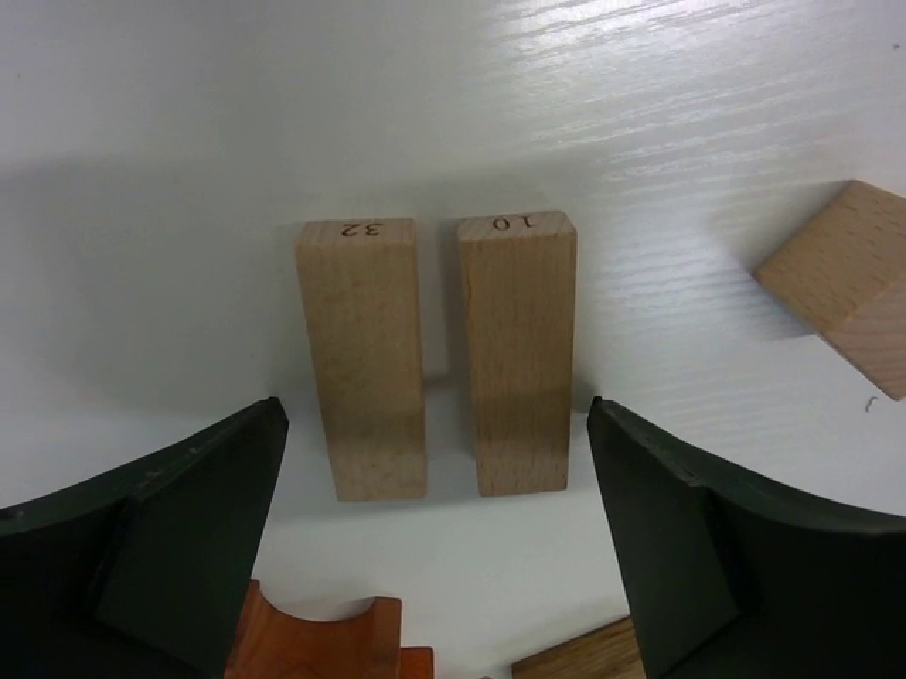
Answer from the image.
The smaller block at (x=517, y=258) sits 116 mm from the camera.
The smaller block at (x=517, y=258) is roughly 24 mm across.
